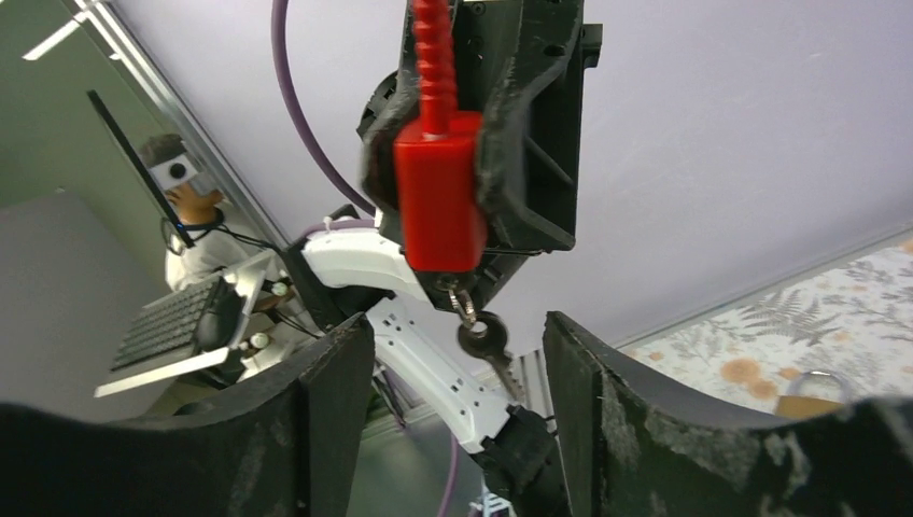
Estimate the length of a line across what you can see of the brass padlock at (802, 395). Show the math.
Actual size ~ 7.9 cm
Opposite edges: (778, 402), (848, 384)
Size in the image = sqrt((848 - 778)**2 + (402 - 384)**2) = 72 px
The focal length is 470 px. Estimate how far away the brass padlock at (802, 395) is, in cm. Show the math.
Depth = focal length * actual size / size in the image = 470 * 7.9 / 72 = 51.6 cm
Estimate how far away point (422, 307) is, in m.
0.829
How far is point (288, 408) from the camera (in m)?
0.077
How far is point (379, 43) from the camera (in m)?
0.644
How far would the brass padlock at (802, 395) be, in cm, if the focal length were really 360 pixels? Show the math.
Depth = focal length * actual size / size in the image = 360 * 7.9 / 72 = 39.5 cm
